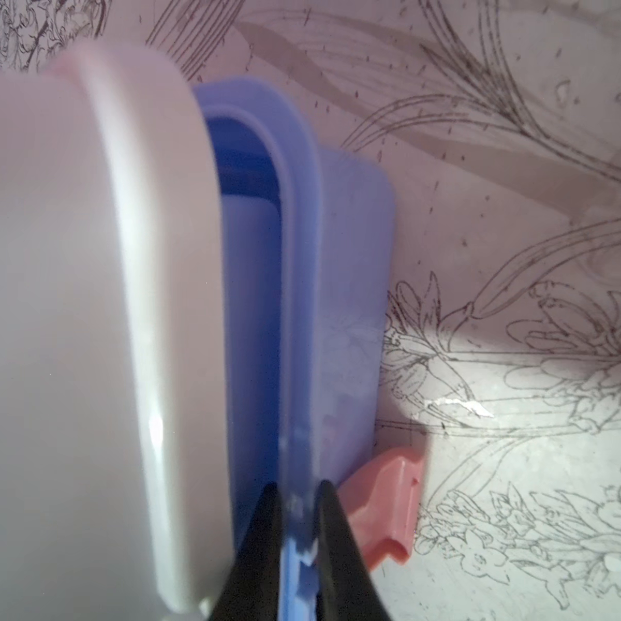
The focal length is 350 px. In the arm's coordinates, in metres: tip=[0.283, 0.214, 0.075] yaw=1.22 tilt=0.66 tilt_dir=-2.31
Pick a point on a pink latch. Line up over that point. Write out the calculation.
Pink latch: pixel (385, 493)
Where the gripper would land: (299, 503)
Error right in the image ≈ 0.010 m
Error up in the image ≈ -0.021 m, after correcting for the viewing angle (in raw pixels, the point is above the landing spot)
Image right, in the arm's axes = (cos(yaw), sin(yaw)) = (cos(1.22), sin(1.22)) = (0.344, 0.939)
Image up, in the arm's axes = (-sin(yaw), cos(yaw)) = (-0.939, 0.344)
Move = error right * image right + error up * image up = 0.010 * (0.344, 0.939) + (-0.021) * (-0.939, 0.344) = (0.023, 0.002) m
Goal = tip + move = (0.283, 0.214) + (0.023, 0.002) = (0.306, 0.216) m
Length of the move = sqrt(0.023^2 + 0.002^2) = 0.023 m
Lined up before moving (within 0.02 m)? 0.023 >= 0.02, so no
